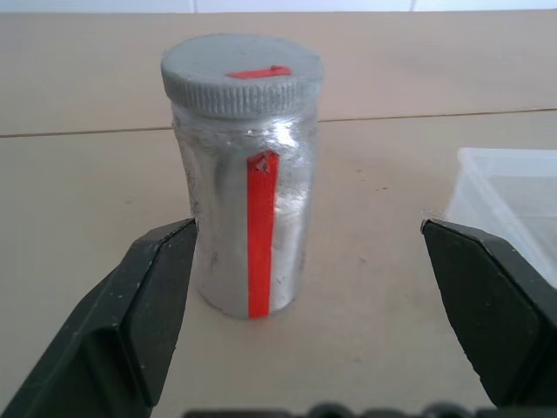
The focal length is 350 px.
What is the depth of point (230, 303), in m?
0.151
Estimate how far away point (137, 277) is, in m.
0.068
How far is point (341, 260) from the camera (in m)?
0.184
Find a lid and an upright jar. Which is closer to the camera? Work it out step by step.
Lid: at (243, 75), depth ≈ 9.6 cm
Upright jar: at (248, 227), depth ≈ 12.1 cm
Comparison: 9.6 < 12.1
Closer to the camera: lid
